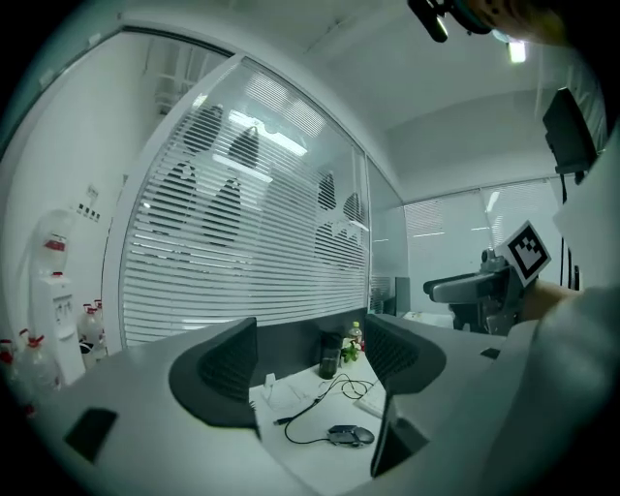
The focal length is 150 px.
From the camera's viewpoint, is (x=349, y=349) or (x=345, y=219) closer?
(x=349, y=349)

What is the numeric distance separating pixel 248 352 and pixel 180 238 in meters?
0.465

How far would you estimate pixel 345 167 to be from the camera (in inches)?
38.76

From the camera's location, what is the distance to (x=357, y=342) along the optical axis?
636 mm

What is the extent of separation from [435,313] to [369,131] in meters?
2.397

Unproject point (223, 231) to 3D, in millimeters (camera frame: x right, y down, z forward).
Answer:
(-295, -56, 452)

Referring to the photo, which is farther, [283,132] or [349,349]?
[283,132]

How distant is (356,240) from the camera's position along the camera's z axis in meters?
1.002

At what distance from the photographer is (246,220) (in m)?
0.513

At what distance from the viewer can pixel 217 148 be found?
44.1cm

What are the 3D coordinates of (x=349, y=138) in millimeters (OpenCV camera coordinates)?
(324, -915, 1031)

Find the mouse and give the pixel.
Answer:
[350, 436]

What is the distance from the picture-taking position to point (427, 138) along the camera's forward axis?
5.207ft

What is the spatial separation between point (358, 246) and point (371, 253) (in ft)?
0.363

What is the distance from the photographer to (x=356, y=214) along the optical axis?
3.377 ft

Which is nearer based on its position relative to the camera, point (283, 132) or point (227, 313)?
point (227, 313)

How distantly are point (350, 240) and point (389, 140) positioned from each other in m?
2.435

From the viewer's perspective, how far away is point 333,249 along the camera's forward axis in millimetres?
826
